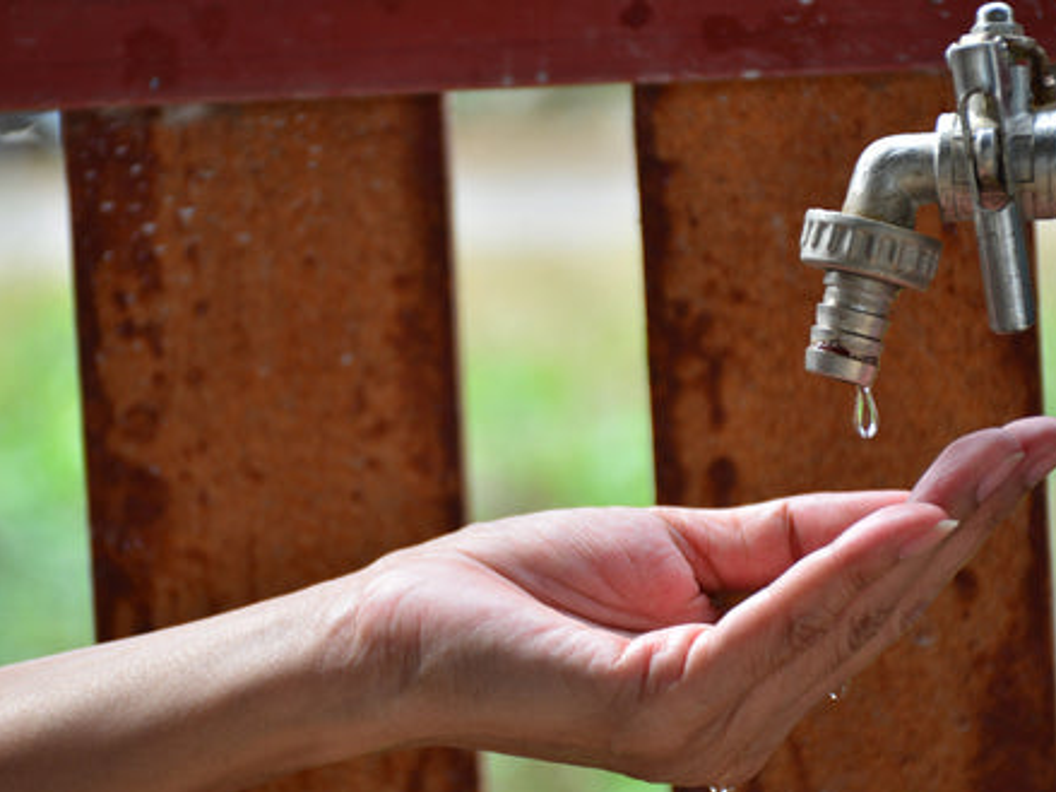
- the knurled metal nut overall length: 0.033 m
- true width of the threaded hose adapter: 0.030 m
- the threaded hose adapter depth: 0.457 m
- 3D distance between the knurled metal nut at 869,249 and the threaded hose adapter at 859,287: 0.011 m
